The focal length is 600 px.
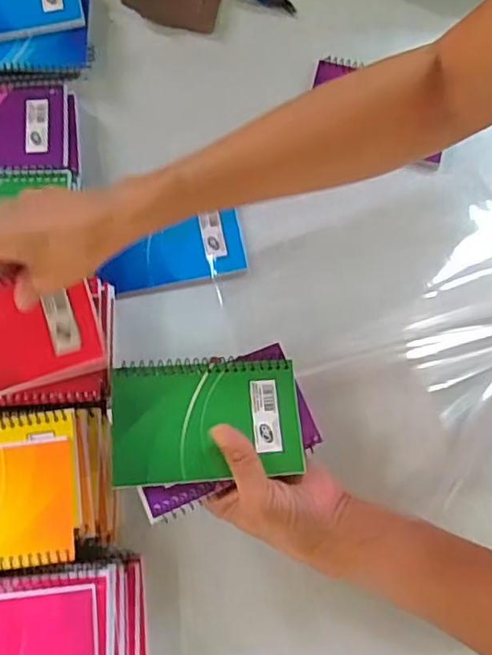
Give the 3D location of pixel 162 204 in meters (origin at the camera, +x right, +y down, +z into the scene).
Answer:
(-0.051, -0.076, 0.366)

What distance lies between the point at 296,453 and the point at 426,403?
0.154 meters

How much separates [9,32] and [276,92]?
0.254 metres

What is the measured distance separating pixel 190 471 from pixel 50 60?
40.2cm

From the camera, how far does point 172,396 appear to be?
1.388ft

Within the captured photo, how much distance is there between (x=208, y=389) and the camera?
1.409 feet

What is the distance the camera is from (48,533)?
1.382 ft

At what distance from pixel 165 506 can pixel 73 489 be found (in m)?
0.071

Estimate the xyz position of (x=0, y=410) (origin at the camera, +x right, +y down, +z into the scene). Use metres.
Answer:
(-0.183, 0.060, 0.452)

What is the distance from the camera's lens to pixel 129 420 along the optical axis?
41.4 cm

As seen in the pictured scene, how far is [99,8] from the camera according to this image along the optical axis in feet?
1.932

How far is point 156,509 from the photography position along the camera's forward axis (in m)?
0.408

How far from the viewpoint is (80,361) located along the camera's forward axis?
1.484ft

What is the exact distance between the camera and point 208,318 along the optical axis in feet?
1.686

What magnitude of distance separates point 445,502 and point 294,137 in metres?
0.307

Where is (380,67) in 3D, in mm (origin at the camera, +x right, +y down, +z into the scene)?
(82, -160, 362)

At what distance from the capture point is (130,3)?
0.563 metres
